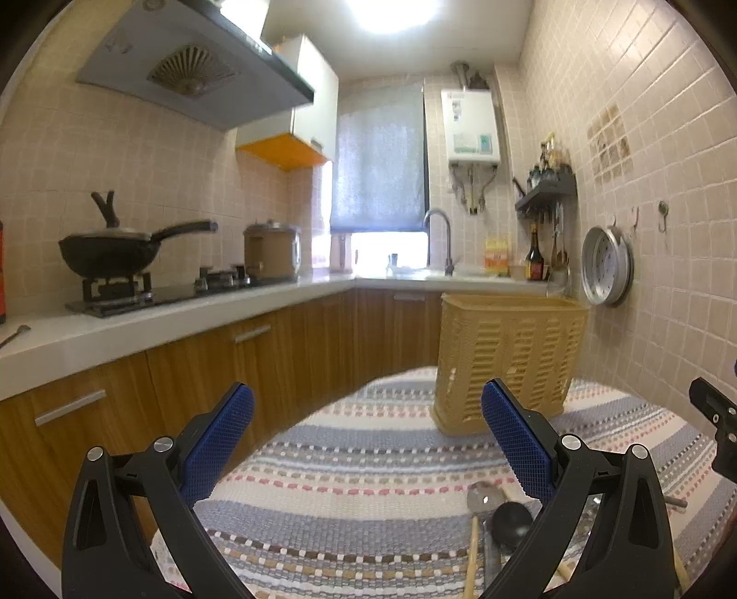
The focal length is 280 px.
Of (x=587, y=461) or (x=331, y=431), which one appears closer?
(x=587, y=461)

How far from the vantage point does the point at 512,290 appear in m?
1.163

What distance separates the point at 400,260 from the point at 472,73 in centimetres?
153.2

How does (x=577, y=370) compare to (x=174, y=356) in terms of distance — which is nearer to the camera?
(x=174, y=356)

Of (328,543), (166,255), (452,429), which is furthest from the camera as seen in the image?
(166,255)

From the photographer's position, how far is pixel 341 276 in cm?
136.2

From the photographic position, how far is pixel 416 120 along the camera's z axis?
1.653m

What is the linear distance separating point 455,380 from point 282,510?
0.700 feet

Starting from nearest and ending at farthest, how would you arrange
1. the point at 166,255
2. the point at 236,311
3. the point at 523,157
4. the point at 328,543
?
the point at 328,543 → the point at 236,311 → the point at 166,255 → the point at 523,157

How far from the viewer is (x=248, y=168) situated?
1.329m

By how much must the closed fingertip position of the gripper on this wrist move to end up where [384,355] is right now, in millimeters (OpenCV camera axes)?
(74, 215, 1255)

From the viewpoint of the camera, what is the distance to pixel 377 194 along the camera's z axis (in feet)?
5.962

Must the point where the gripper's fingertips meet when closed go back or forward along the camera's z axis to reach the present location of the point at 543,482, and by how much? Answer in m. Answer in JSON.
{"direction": "back", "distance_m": 0.075}

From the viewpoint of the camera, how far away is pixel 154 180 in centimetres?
78.7

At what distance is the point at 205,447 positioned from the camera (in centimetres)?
6.4

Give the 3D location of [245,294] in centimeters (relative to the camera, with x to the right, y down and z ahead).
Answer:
(-30.7, -2.5, 65.7)

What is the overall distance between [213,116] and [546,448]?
1.459 metres

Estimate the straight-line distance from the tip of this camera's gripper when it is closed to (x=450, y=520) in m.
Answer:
0.161

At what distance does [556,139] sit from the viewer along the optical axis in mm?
988

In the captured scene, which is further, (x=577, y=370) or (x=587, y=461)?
(x=577, y=370)

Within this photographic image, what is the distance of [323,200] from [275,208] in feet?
1.134

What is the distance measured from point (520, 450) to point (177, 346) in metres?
0.534

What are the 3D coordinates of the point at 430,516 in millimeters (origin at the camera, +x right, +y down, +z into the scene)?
(50, 173, 181)

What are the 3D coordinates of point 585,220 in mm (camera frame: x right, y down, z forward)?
(885, -348, 876)

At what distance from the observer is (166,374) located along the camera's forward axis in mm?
399

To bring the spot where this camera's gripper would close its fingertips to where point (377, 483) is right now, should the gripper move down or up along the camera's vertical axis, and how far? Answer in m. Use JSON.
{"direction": "down", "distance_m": 0.129}

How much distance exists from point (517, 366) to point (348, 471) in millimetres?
209
